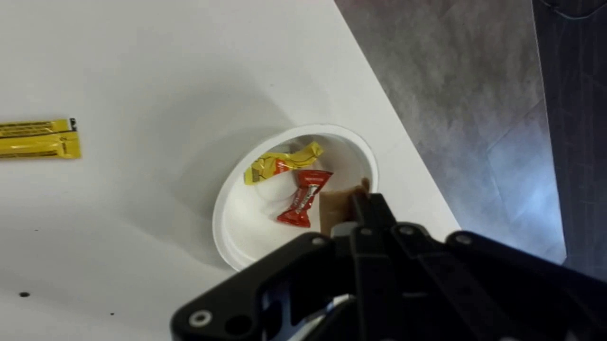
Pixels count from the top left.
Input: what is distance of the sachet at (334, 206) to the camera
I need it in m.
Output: Around 0.170 meters.
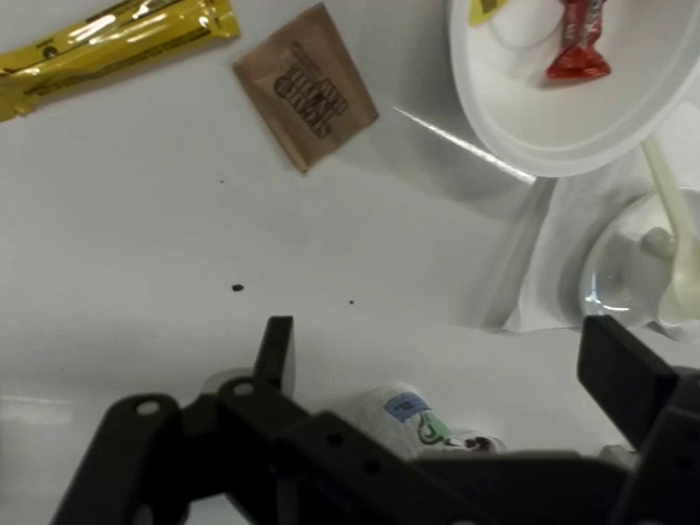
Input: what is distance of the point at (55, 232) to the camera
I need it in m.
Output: Around 0.247 meters.
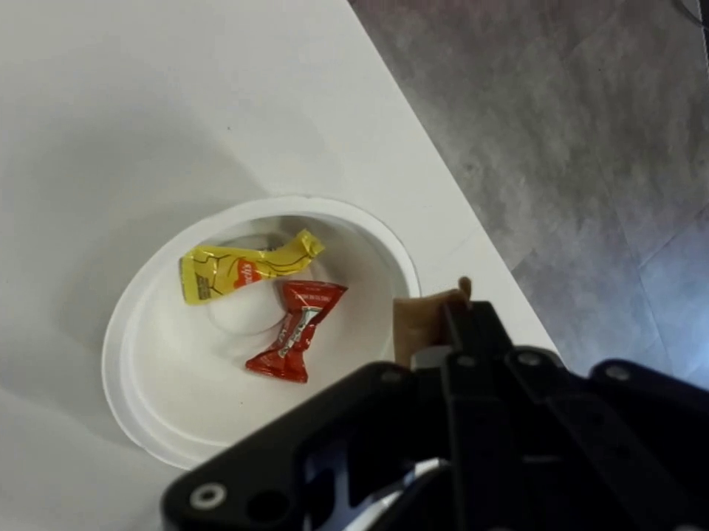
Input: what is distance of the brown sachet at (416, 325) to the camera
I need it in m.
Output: Around 0.169 meters.
